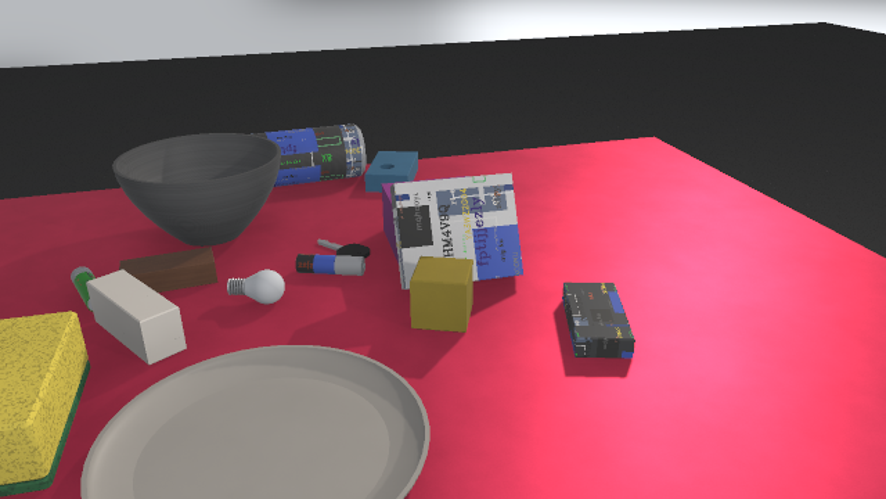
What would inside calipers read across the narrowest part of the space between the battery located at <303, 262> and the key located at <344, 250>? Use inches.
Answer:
0.5 inches
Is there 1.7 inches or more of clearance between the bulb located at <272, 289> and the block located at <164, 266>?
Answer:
No
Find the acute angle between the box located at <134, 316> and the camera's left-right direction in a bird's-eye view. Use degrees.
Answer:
43 degrees
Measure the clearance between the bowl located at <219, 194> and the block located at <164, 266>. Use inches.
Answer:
0.8 inches
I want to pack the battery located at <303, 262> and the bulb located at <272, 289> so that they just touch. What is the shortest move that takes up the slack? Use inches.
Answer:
1.1 inches
